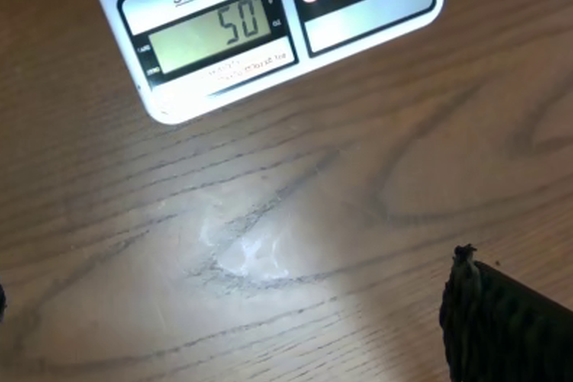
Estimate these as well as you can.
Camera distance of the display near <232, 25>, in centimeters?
The depth is 20.8 cm.
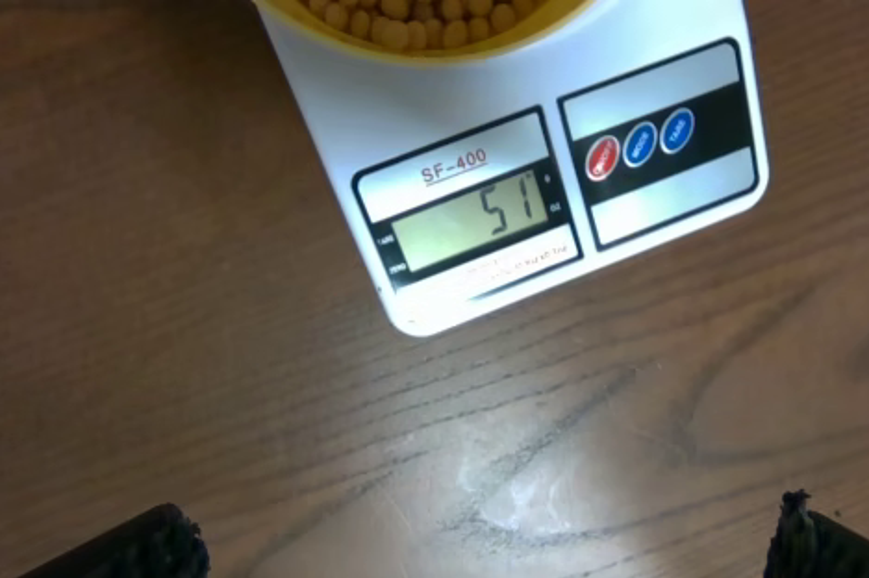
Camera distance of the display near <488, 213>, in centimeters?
The depth is 20.7 cm.
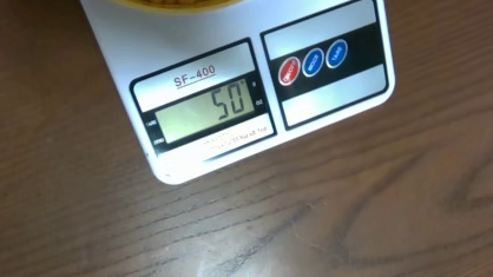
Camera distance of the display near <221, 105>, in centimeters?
The depth is 20.7 cm.
